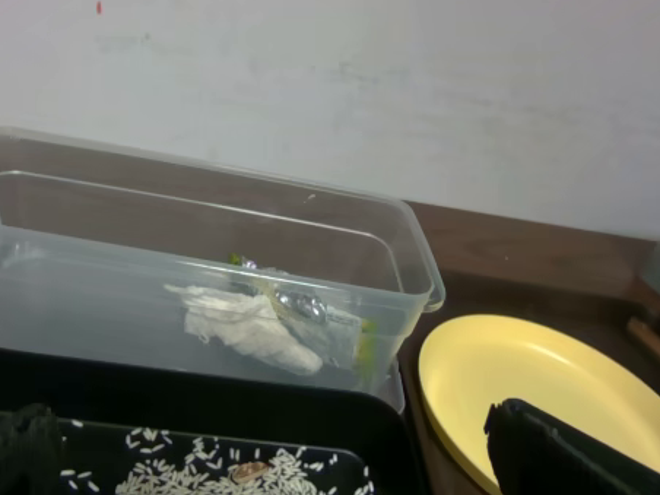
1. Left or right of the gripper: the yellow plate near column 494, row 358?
right
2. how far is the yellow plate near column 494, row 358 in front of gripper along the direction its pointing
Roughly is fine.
23 centimeters
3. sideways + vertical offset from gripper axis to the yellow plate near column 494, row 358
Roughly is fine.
17 centimeters to the right, then 16 centimeters down
